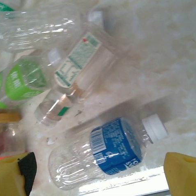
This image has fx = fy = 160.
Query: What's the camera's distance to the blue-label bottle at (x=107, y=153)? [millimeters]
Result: 184 millimeters
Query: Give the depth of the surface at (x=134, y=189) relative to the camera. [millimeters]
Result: 235 millimeters
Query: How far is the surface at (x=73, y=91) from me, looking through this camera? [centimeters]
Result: 21.2 centimeters
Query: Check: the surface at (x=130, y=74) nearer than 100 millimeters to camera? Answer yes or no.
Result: No
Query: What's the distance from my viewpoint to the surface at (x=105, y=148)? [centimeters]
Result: 18.5 centimeters
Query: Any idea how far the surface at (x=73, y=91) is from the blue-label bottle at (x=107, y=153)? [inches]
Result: 3.5 inches
